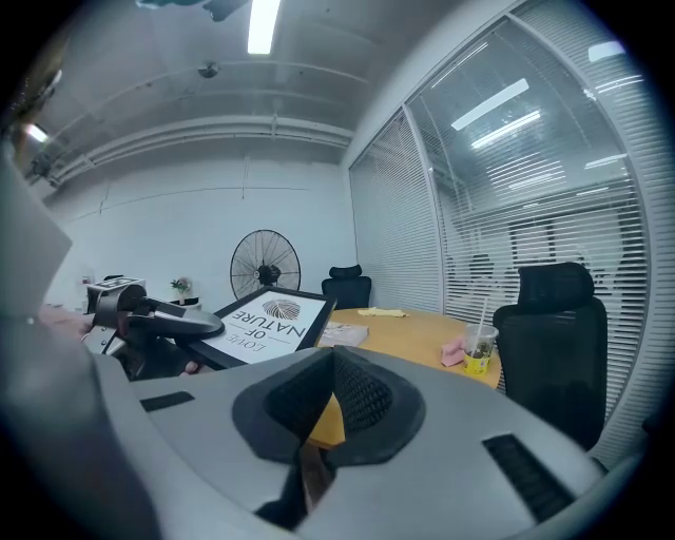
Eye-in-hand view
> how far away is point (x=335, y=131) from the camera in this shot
162 cm
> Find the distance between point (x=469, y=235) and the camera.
71 cm
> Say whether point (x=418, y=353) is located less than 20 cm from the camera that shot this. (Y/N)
N
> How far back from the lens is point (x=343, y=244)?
201 cm
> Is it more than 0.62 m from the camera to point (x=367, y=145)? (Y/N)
Y
